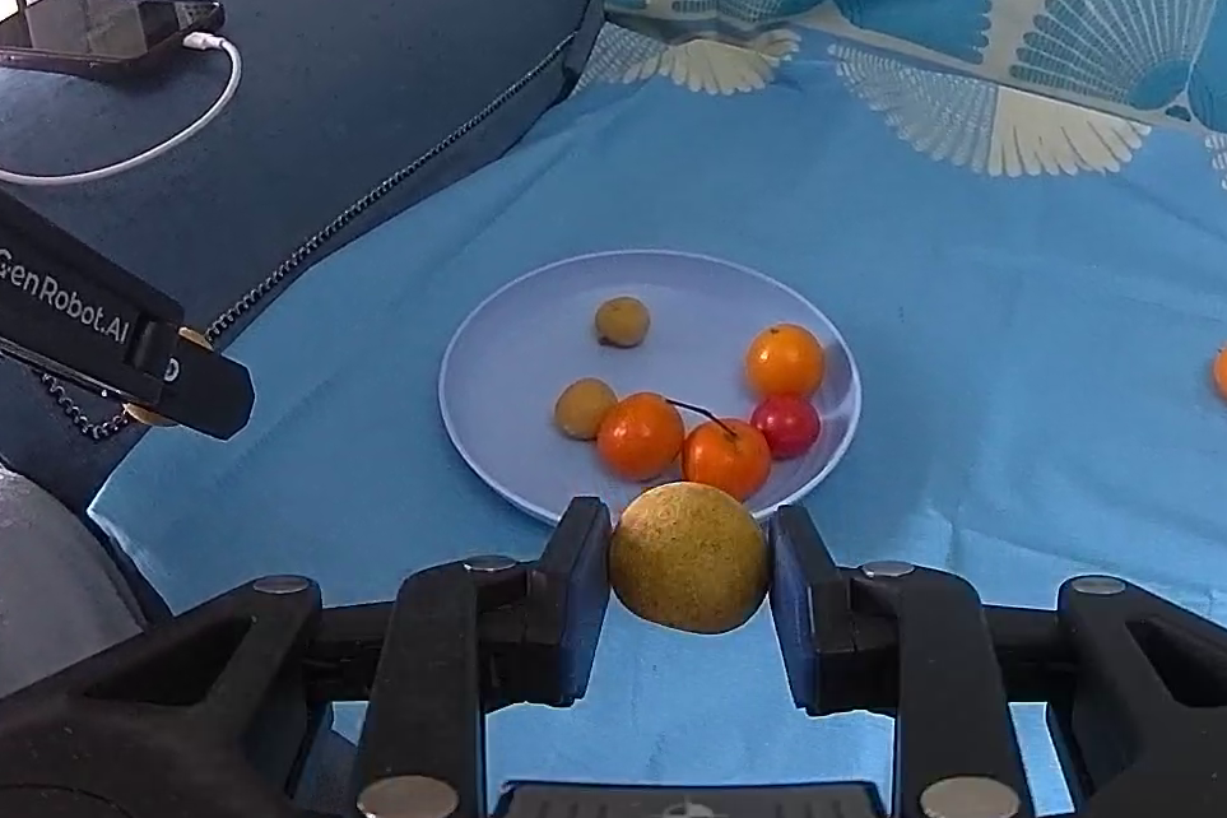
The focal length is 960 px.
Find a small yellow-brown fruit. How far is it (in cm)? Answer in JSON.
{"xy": [691, 565], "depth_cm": 12.2}
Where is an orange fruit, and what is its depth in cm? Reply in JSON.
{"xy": [782, 363], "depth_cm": 44.3}
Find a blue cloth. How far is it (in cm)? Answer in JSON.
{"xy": [953, 324], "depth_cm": 51.2}
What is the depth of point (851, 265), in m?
0.55
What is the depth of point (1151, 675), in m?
0.07
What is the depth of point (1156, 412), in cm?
45.5
